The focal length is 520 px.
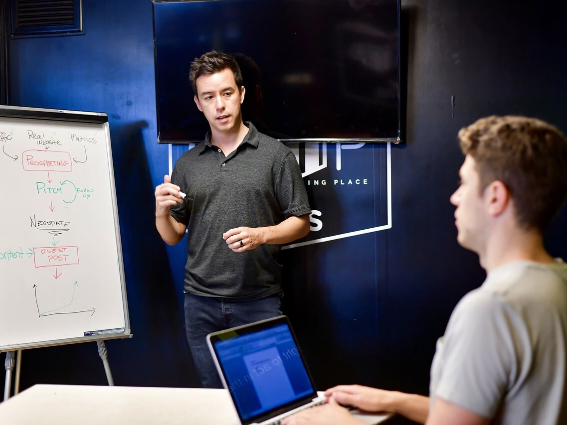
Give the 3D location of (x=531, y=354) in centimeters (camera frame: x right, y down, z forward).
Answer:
(42, 24, 89)

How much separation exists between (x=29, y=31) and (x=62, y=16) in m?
0.21

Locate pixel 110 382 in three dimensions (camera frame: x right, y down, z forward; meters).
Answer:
(-0.83, 0.82, 2.50)

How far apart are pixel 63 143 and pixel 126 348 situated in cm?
125

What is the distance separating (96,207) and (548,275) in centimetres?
225

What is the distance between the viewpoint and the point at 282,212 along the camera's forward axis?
2.57 metres

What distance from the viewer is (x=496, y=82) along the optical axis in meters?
2.74

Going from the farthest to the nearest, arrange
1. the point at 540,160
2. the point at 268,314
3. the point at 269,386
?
the point at 268,314
the point at 269,386
the point at 540,160

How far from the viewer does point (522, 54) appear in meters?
2.72

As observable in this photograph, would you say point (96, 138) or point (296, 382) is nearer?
point (296, 382)

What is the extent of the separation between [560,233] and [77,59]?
113 inches

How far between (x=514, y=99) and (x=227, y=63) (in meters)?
1.52

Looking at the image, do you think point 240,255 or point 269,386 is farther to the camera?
point 240,255

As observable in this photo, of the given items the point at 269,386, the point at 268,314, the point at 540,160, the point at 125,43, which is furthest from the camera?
the point at 125,43

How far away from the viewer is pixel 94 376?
3081mm

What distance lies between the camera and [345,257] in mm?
2873

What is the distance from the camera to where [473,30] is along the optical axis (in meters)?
2.74

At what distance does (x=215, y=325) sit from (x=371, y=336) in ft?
3.01

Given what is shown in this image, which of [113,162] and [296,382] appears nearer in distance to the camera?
[296,382]

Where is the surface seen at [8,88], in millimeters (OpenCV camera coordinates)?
(-1624, -732, 3057)

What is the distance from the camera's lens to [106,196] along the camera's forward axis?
269 cm

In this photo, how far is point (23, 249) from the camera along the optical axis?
2475 millimetres

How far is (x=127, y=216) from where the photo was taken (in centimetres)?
303
